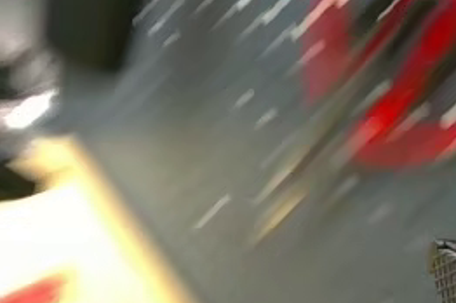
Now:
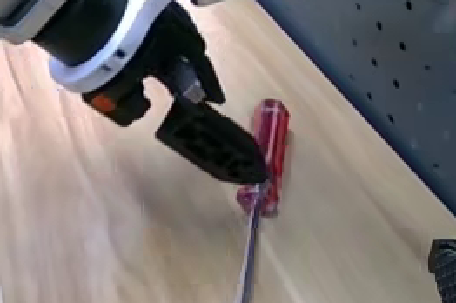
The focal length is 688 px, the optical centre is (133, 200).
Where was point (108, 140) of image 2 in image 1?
out of view
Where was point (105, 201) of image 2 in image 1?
out of view
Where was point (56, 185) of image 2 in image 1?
out of view
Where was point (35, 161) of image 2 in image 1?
out of view
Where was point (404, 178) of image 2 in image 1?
out of view
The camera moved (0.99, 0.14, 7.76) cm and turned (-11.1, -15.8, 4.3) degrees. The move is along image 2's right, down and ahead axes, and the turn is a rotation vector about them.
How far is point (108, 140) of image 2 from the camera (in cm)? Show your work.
Same point in image 1: out of view, so can't triangulate
Depth ≈ 43.9 cm
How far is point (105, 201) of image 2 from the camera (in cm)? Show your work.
Same point in image 1: out of view, so can't triangulate
Depth ≈ 39.7 cm
